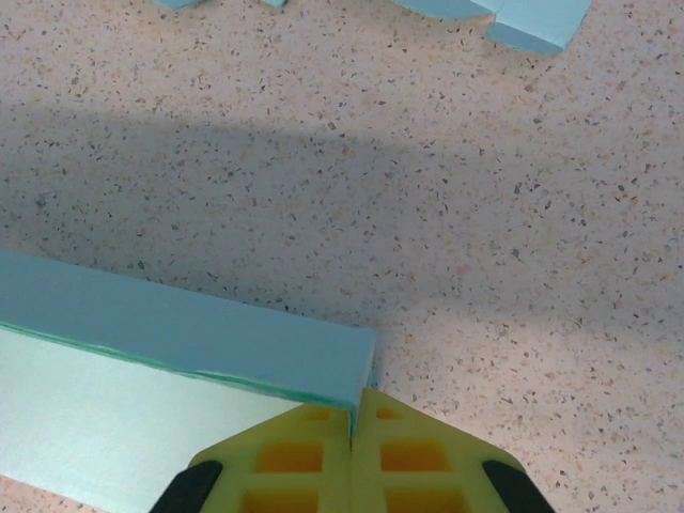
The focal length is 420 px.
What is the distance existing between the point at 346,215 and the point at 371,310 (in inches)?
1.92

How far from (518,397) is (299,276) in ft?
0.384

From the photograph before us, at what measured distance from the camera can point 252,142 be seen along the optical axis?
221 mm

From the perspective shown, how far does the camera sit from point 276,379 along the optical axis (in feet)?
0.259

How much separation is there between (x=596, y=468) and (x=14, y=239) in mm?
315

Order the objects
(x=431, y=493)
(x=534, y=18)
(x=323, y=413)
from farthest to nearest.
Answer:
(x=534, y=18) → (x=323, y=413) → (x=431, y=493)

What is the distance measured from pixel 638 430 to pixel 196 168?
24.6cm

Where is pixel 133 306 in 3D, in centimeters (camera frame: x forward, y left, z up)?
(10.8, 5.5, -1.2)

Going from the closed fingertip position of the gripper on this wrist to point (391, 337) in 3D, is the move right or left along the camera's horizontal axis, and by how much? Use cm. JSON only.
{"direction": "right", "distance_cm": 2.2}

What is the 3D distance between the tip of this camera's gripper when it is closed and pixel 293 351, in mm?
19

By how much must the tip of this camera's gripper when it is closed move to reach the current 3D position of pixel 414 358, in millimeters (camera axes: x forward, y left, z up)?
(105, -32, -12)

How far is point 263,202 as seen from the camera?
0.216 metres

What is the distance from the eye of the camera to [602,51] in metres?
0.207

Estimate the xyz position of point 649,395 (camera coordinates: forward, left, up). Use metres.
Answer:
(0.184, -0.136, -0.060)

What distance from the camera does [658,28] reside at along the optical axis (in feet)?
0.673

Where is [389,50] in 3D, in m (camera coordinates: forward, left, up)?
(0.220, -0.024, 0.111)

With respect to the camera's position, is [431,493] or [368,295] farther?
[368,295]

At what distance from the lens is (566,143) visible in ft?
0.665

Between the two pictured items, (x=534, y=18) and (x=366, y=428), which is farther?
(x=534, y=18)

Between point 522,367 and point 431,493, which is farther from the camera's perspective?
point 522,367

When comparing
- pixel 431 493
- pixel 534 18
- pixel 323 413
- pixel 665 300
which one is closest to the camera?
pixel 431 493

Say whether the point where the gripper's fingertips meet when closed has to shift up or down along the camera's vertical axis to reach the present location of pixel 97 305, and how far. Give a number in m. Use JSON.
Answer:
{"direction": "up", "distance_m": 0.023}

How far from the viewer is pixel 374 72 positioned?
219 mm

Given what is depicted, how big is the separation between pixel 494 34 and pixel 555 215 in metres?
0.099

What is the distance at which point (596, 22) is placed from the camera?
209mm

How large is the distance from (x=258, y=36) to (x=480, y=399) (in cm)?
22.1

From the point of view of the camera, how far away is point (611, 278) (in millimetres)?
192
